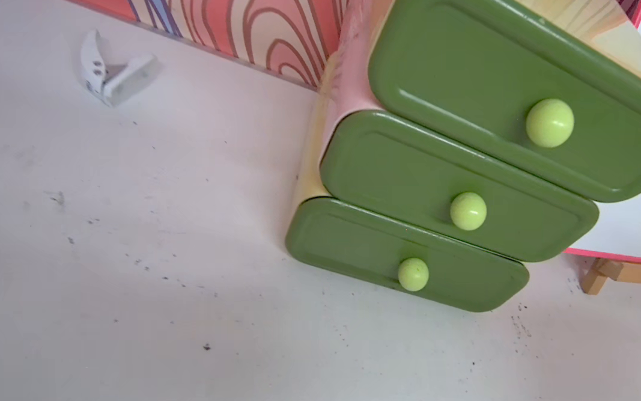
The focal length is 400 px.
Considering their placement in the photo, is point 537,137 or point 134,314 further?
point 134,314

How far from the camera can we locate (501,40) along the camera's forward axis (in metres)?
0.177

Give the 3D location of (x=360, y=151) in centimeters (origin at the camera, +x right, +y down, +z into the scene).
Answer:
(2.5, -2.6, 23.6)

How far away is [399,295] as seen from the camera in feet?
1.117

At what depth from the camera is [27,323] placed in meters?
0.252

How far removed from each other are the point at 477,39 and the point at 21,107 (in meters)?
0.324

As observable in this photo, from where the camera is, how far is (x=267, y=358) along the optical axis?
0.905 ft

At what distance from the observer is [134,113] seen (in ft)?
1.204

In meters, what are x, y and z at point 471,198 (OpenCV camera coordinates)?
(0.098, -0.001, 0.247)

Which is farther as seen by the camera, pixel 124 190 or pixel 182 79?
pixel 182 79

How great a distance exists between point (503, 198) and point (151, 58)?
0.310m

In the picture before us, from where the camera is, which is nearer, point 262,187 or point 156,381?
point 156,381

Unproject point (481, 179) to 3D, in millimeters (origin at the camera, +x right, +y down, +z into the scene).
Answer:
(102, -12, 239)

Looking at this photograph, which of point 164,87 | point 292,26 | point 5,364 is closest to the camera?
point 5,364

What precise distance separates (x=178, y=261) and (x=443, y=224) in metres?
0.185

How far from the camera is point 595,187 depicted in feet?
0.752

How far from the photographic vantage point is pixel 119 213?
30.8 centimetres

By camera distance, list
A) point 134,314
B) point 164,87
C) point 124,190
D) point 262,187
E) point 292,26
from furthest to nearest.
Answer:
point 292,26
point 164,87
point 262,187
point 124,190
point 134,314

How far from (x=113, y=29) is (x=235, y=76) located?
0.363 ft

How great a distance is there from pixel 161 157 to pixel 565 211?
0.308m

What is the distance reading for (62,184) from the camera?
309 millimetres

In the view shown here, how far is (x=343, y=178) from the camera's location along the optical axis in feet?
0.831

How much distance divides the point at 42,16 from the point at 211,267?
0.266m
